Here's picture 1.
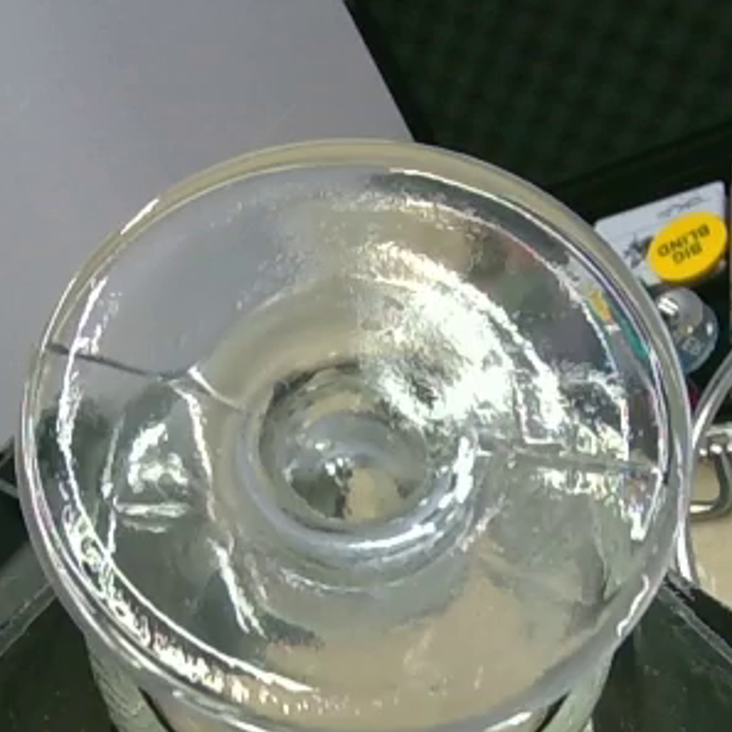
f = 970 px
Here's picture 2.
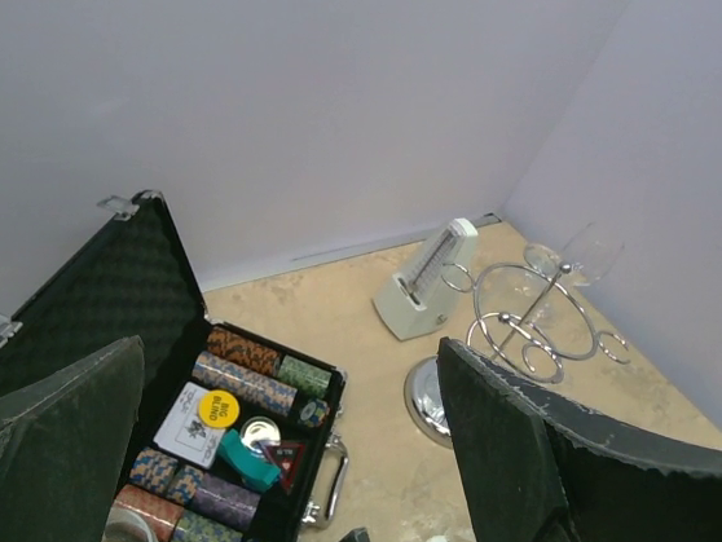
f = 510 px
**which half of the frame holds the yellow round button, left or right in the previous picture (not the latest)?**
right

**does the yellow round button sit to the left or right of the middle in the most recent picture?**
left

